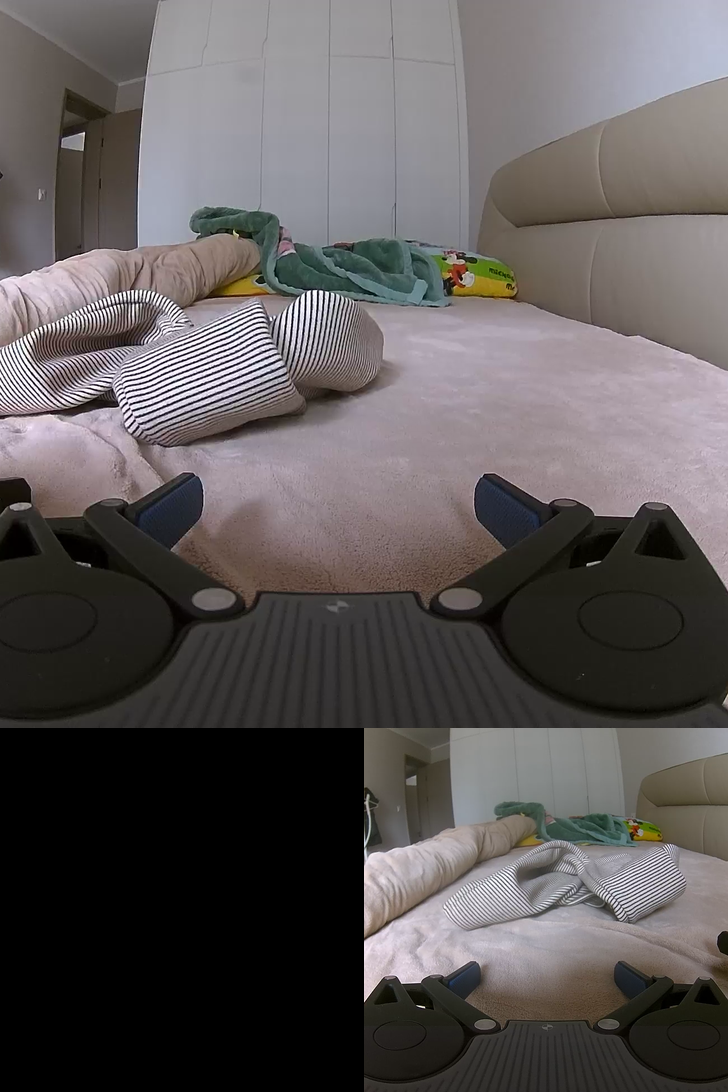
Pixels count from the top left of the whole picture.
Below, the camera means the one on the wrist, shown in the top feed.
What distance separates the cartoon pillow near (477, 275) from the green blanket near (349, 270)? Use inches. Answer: about 17.5 inches
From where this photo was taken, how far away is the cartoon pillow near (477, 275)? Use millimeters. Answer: about 1316 millimeters
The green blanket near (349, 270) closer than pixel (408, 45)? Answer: yes
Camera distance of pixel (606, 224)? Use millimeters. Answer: about 891 millimeters
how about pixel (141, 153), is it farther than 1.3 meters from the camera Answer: yes
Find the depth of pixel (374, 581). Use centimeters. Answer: about 12.6 centimeters
